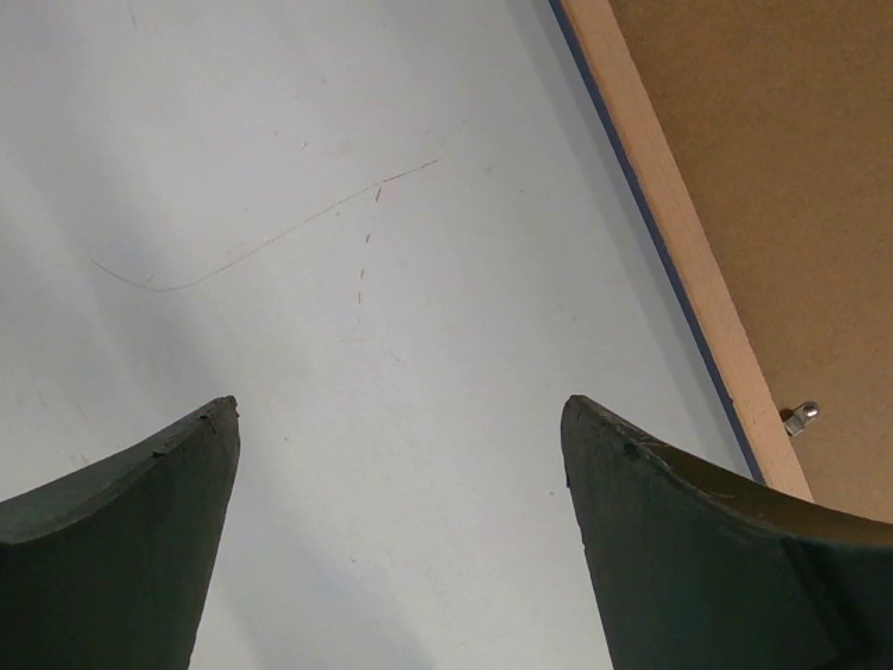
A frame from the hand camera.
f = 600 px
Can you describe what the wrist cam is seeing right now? The camera looks down at a pale, scuffed surface with a long curved scratch and a few short marks. Two dark gripper fingers come in from the lower left and lower right. A brown panel with a light wood edge and a small metal clip fills the upper right.
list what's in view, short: Gripper fingers, scratched pale surface, wood-edged brown panel, metal clip
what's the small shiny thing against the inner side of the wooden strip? It looks like a small metal clip or fastener.
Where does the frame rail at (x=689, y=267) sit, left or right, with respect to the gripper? Right
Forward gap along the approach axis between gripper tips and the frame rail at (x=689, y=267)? ~8.7 cm
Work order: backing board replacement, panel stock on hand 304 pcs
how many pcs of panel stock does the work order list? 304 pcs
